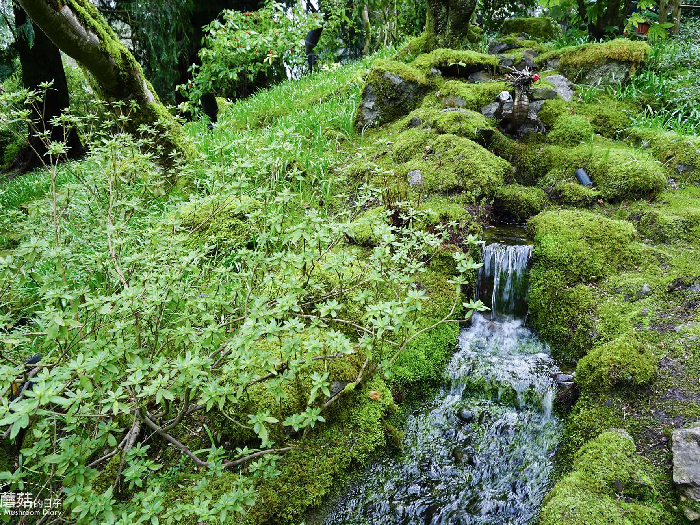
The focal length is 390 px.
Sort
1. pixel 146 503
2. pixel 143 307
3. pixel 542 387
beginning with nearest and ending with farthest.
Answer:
pixel 146 503, pixel 143 307, pixel 542 387

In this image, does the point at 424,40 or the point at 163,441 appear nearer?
the point at 163,441

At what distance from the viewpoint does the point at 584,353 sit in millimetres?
2798

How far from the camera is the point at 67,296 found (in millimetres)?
1635

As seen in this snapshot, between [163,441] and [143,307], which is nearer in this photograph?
[143,307]

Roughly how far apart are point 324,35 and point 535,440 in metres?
10.9

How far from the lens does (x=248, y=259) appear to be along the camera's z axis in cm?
213

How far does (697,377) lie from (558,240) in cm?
149

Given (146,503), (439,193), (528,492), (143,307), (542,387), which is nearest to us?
(146,503)

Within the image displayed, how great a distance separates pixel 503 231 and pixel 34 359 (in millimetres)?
4032

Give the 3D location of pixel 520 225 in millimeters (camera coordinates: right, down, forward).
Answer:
(1871, -406, 4225)

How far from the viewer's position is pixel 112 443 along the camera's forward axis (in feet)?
4.91

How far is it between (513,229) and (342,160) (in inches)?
85.2

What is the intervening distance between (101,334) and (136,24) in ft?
29.7

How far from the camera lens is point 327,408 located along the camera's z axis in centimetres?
236

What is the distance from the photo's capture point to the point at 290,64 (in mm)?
9365

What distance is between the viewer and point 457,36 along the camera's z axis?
646 centimetres

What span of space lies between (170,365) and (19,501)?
970mm

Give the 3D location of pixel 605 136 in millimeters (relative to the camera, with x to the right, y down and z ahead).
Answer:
(3493, -1729, 5242)

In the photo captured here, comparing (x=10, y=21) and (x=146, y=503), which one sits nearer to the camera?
(x=146, y=503)

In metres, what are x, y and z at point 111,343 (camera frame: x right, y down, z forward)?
(-1.11, 0.38, 1.86)

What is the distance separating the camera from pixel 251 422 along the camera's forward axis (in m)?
1.72

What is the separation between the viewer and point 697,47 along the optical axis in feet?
18.8
